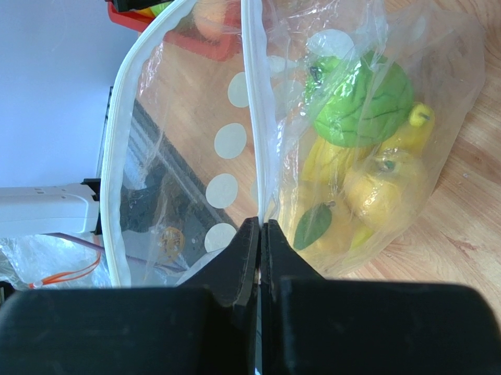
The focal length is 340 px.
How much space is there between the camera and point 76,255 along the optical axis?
0.722m

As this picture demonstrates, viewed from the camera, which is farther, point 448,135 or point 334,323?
point 448,135

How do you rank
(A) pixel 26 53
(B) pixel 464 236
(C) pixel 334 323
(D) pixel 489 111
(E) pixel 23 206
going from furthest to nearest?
(A) pixel 26 53
(E) pixel 23 206
(B) pixel 464 236
(D) pixel 489 111
(C) pixel 334 323

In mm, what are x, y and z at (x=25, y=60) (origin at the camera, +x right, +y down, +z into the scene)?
(-393, -222, 590)

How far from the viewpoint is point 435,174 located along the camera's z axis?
0.911ft

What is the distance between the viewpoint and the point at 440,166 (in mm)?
276

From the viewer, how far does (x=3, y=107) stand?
621mm

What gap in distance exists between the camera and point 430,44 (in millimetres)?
260

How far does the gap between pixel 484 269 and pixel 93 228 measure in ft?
1.527

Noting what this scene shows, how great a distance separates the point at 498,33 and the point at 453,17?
0.117 feet

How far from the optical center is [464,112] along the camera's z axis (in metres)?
0.259

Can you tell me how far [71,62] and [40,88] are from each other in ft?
0.253

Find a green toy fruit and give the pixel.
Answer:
(361, 102)

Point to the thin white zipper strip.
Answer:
(255,117)

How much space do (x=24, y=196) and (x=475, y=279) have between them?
0.498 metres

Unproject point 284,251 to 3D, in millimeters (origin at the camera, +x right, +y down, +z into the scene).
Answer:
(10, 19, 103)

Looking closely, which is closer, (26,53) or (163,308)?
(163,308)

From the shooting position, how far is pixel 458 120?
262 mm

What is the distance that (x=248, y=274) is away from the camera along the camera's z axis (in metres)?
0.087
